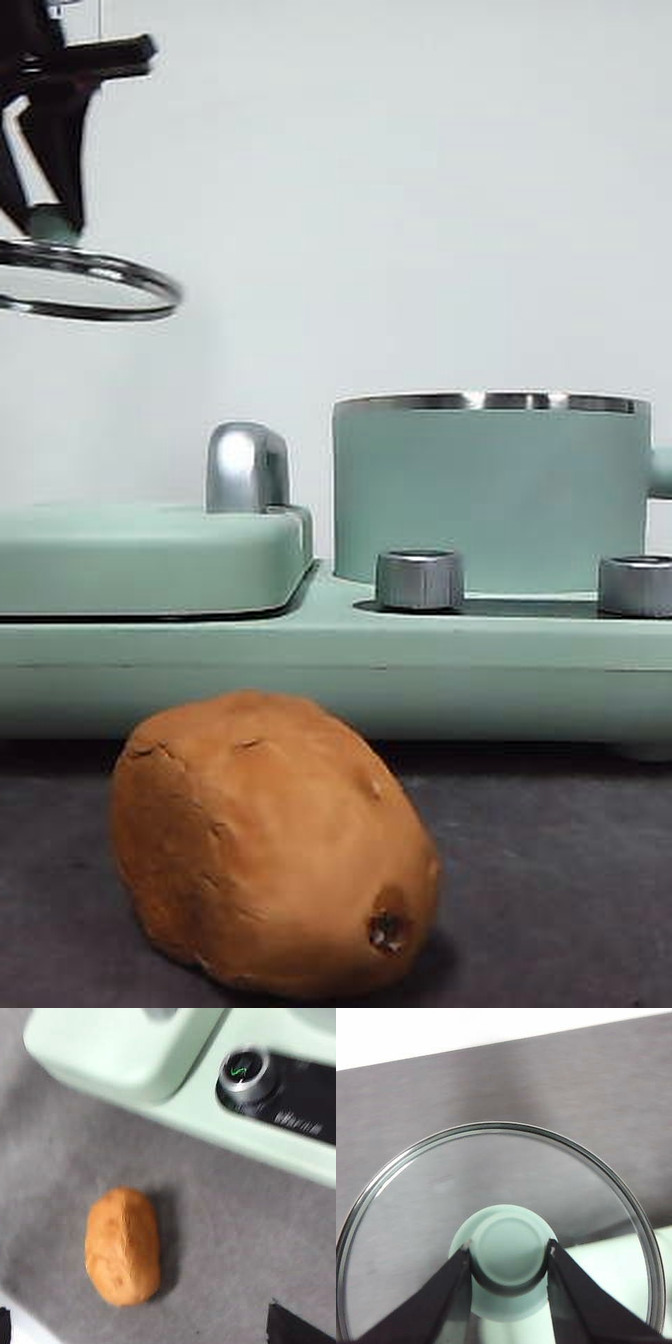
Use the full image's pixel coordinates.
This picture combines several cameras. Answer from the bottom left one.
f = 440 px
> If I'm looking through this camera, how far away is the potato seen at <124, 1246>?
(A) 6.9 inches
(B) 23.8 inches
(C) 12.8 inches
C
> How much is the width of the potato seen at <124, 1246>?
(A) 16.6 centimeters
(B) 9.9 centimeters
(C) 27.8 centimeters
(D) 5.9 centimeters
D
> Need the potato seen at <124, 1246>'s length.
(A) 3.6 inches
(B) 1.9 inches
A
